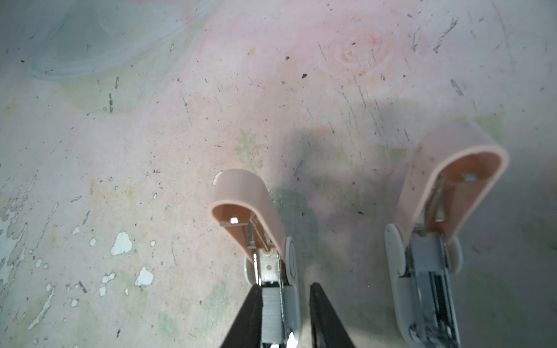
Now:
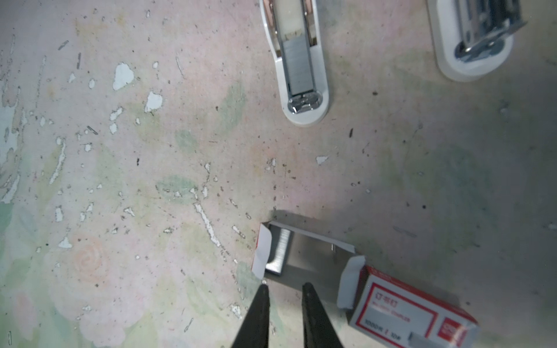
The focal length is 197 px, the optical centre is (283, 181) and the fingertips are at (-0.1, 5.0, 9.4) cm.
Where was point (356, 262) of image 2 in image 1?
out of view
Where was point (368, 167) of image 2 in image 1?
out of view
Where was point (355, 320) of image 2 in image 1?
out of view
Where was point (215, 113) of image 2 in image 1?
[199, 307]
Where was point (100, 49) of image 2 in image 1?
[107, 213]
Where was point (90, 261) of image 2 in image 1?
out of view
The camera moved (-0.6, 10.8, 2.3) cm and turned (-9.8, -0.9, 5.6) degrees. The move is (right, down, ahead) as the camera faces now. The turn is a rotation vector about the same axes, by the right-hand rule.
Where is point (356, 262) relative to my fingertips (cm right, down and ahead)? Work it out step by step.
Same point in image 1: out of view, so can't triangulate
Depth by eye ≈ 10.2 cm
Right of the camera ≈ 3.8 cm
Down from the camera ≈ 3.9 cm
Offset = (right, down, depth) - fingertips = (3.8, 3.9, 10.2) - (-0.1, 5.0, 9.4) = (3.9, -1.1, 0.8) cm
Between the fingers? maybe
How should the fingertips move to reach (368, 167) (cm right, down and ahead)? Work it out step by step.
Same point in image 1: out of view, so can't triangulate
Depth by eye ≈ 11.1 cm
Right of the camera = (x - centre x) · depth / focal length = (368 - 283) · 11.1 / 197 = 4.8 cm
Down from the camera = (y - centre y) · depth / focal length = (167 - 181) · 11.1 / 197 = -0.8 cm
Offset = (right, down, depth) - fingertips = (4.8, -0.8, 11.1) - (-0.1, 5.0, 9.4) = (4.9, -5.8, 1.7) cm
Between the fingers? no
